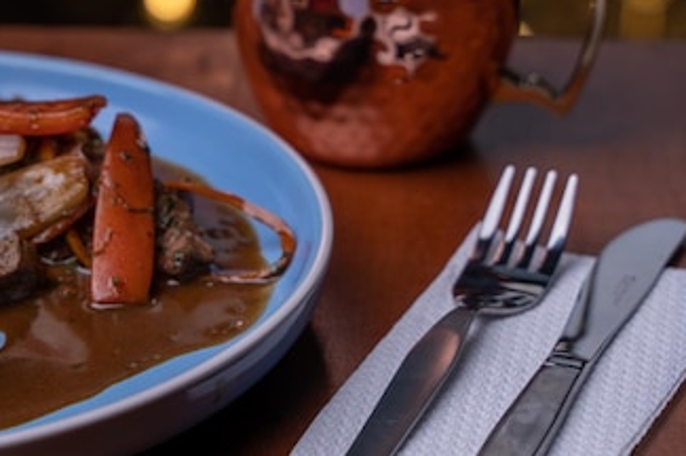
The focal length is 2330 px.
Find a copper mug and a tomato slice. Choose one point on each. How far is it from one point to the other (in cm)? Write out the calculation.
Copper mug: at (391, 3), depth ≈ 74.9 cm
Tomato slice: at (125, 220), depth ≈ 69.8 cm
Difference across the image ≈ 11.1 cm
Depth difference = 74.9 - 69.8 = 5.1 cm
Straight-line distance = √(difference across the image² + depth difference²) = √(11.1² + 5.1²) = 12.2 cm
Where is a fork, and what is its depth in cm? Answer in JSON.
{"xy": [442, 343], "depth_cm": 64.8}
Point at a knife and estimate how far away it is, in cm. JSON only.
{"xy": [554, 391], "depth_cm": 62.2}
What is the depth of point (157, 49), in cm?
91.7
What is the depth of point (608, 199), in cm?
77.0
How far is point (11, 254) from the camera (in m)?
0.685
